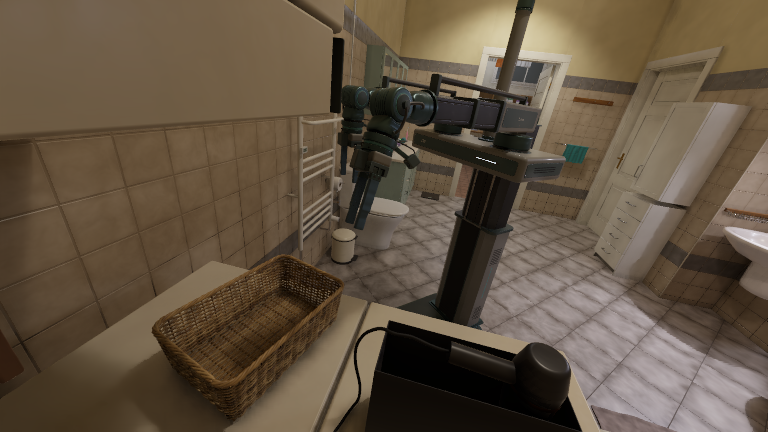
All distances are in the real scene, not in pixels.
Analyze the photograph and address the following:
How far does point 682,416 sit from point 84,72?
260.3 cm

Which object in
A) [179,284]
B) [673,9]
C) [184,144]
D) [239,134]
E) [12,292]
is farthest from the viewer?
[673,9]

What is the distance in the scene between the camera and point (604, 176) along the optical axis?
3.87m

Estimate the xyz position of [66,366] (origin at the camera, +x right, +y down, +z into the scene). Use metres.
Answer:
(-0.673, 0.319, 0.572)

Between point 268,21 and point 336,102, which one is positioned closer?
point 268,21

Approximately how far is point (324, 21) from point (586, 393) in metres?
2.19

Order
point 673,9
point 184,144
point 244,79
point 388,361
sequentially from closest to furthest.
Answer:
point 244,79, point 388,361, point 184,144, point 673,9

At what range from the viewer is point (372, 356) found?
2.244ft

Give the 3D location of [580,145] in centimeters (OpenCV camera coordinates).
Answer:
(287.5, -103.2, 394.6)

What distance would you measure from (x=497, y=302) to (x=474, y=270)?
3.428 feet

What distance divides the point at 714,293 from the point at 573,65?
9.859 feet

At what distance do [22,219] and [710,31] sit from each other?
15.890ft

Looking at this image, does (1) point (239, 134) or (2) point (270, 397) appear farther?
(1) point (239, 134)

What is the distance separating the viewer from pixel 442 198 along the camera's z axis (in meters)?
4.51

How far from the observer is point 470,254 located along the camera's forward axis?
1414mm

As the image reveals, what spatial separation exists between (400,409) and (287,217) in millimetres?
1493

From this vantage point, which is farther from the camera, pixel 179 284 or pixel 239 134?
pixel 239 134

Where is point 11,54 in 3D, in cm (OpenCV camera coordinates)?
(-15.5, -6.7, 11.2)

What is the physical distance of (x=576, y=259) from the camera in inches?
122.36

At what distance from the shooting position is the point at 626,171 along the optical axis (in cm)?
354.8

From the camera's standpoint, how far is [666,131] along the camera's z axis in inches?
101.96

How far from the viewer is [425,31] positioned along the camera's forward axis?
384.9 centimetres

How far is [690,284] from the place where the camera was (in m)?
2.49
